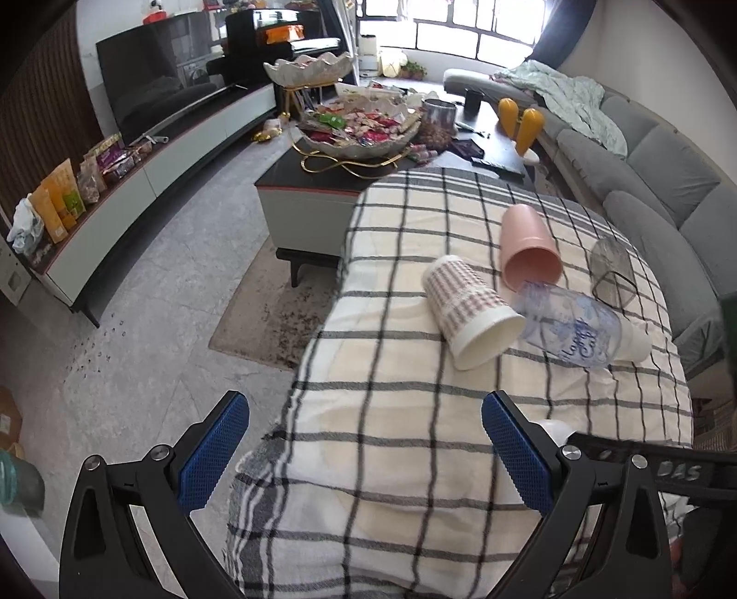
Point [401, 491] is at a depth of 192 mm.
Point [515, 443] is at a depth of 77 mm.
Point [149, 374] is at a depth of 731 mm.
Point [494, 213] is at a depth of 384 mm.
